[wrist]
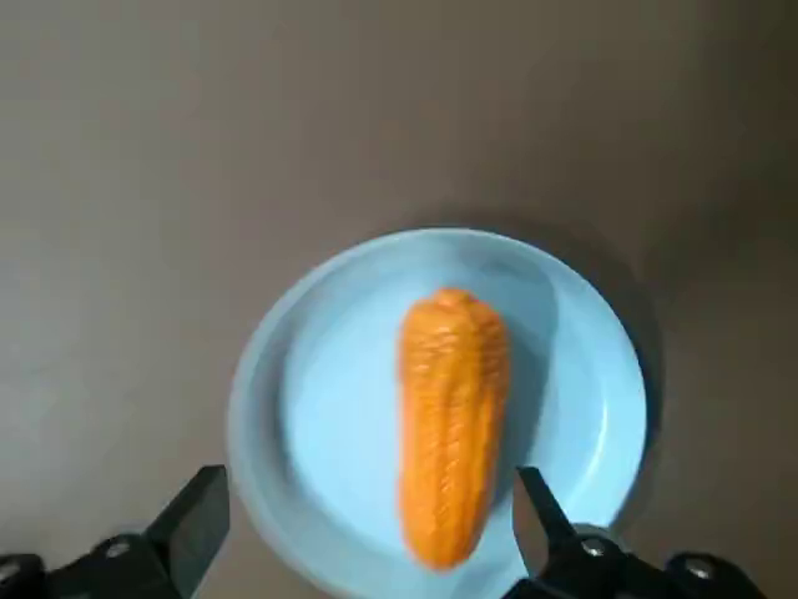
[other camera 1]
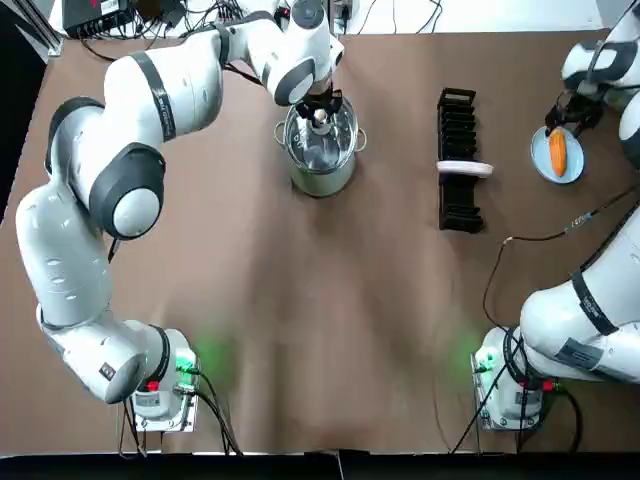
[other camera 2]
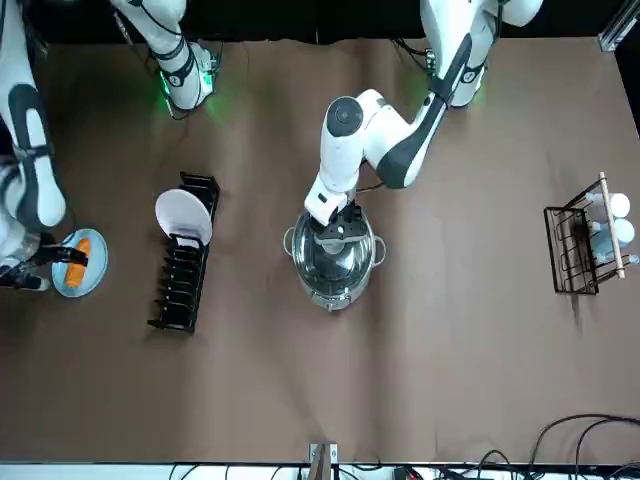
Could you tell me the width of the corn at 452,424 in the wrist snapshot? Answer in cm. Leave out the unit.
3.9
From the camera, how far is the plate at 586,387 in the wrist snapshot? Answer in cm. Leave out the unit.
21.8
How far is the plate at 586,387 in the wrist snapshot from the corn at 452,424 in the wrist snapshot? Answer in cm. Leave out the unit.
7.7
